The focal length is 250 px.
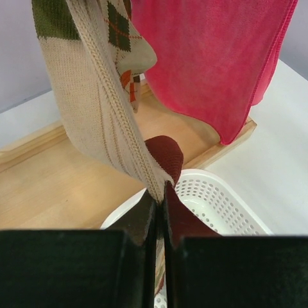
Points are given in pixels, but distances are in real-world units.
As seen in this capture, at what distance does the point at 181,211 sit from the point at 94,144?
5.8 cm

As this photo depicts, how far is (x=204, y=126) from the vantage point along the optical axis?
565 millimetres

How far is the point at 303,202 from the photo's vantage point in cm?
49.0

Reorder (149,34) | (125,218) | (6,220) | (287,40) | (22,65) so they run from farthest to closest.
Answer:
(287,40)
(22,65)
(6,220)
(149,34)
(125,218)

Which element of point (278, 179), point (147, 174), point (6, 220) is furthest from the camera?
point (278, 179)

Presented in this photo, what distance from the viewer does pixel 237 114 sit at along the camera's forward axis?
1.456 feet

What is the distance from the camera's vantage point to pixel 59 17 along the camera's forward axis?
9.5 cm

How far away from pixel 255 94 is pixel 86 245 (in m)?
0.417

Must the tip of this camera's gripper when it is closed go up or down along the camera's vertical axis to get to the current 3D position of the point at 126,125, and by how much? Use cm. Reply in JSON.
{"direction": "up", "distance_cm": 3.1}

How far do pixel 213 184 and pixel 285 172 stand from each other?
0.660ft

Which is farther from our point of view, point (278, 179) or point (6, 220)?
point (278, 179)

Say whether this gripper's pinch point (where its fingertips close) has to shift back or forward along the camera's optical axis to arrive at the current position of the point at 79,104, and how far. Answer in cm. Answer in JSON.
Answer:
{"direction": "back", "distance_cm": 3.3}

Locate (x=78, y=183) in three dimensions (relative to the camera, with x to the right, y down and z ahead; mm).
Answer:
(-147, 57, 495)

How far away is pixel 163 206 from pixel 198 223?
25mm

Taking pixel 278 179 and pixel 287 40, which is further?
pixel 287 40

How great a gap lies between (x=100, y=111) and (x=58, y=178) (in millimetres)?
428

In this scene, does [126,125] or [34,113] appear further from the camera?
[34,113]

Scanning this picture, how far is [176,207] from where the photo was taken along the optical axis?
10.5 cm

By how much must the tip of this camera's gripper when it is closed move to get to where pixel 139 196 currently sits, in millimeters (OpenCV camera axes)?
(-26, 47, 250)

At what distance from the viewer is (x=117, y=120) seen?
10.4 centimetres

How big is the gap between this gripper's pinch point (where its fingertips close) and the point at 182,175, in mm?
272

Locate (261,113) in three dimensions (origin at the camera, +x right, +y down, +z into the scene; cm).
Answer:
(26.0, -9.6, 59.6)

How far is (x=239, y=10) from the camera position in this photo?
0.321 m

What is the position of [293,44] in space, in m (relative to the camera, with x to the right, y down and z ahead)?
(0.397, -0.313, 0.700)

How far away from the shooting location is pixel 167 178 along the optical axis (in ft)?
0.465

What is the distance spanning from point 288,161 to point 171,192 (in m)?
0.495

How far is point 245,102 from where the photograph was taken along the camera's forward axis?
16.30 inches
